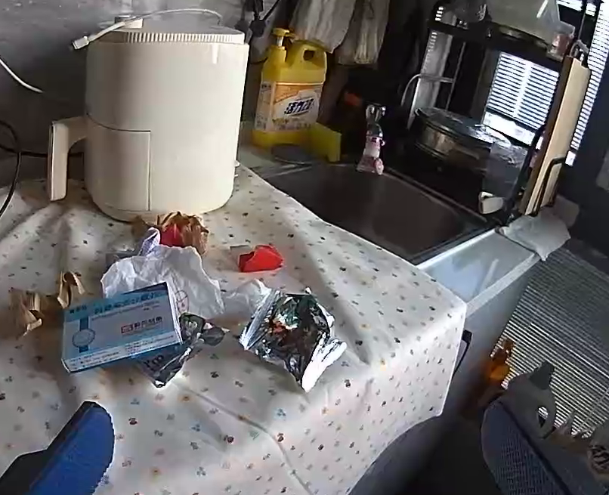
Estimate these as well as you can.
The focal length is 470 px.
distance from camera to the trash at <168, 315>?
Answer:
around 37.8 cm
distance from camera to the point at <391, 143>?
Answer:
around 94.8 cm
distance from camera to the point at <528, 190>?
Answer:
around 75.0 cm
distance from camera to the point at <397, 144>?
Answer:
around 94.3 cm
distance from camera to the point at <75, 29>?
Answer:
around 60.7 cm
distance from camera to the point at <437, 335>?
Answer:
around 52.4 cm
